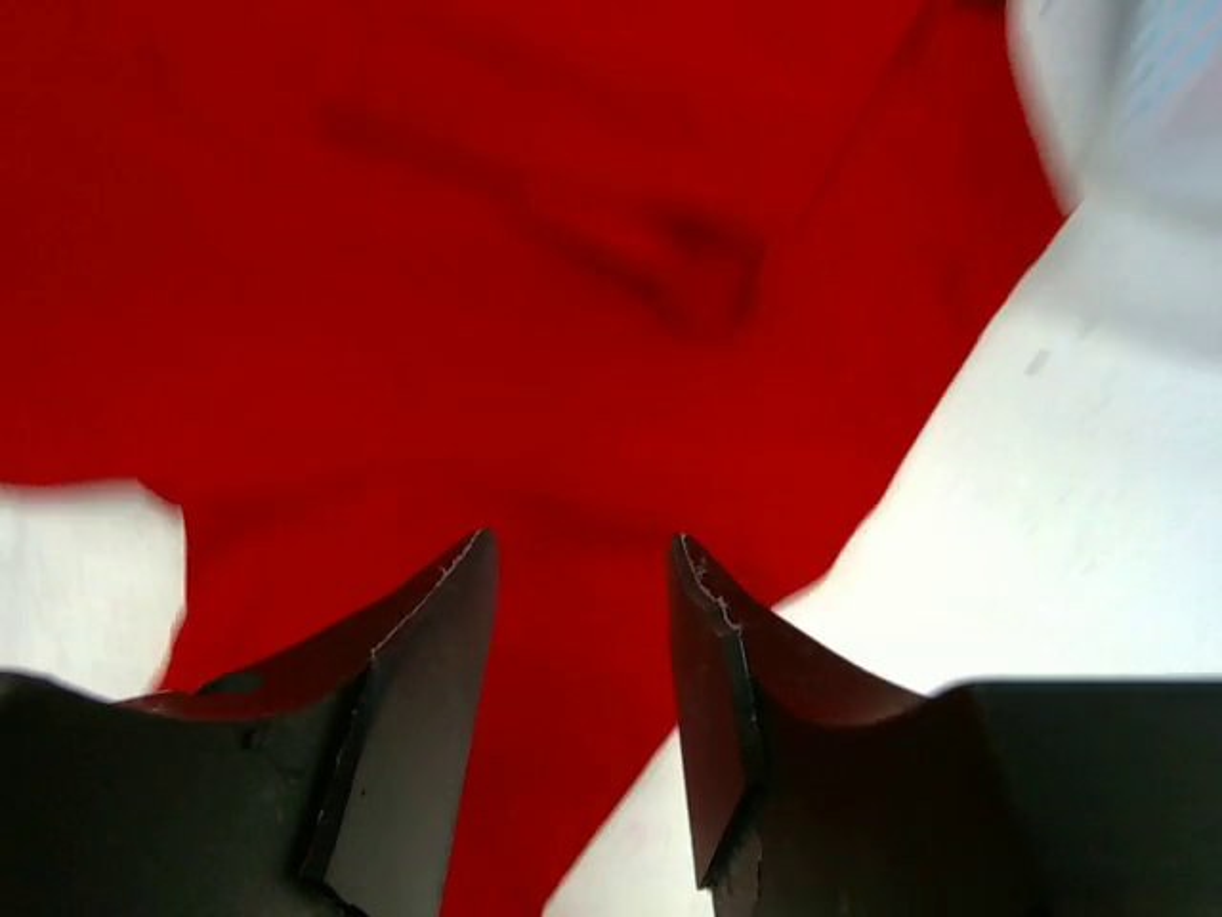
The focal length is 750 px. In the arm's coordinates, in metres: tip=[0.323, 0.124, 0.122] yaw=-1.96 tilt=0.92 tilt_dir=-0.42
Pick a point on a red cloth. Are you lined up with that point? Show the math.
Red cloth: at (592, 277)
Going straight down, the gripper lands at: (580, 529)
Error right in the picture ≈ 0.003 m
Error up in the picture ≈ 0.085 m
Picture right, in the arm's axes = (cos(yaw), sin(yaw)) = (cos(-1.96), sin(-1.96)) = (-0.379, -0.925)
Picture up, in the arm's axes = (-sin(yaw), cos(yaw)) = (0.925, -0.379)
Move = error right × picture right + error up × picture up = 0.003 × (-0.379, -0.925) + 0.085 × (0.925, -0.379) = (0.077, -0.035) m
Goal = tip + move = (0.323, 0.124) + (0.077, -0.035) = (0.400, 0.089) m
Distance to move = √(0.077² + (-0.035)²) = 0.085 m
Lined up (within 0.02 m)? 0.085 ≥ 0.02, so no
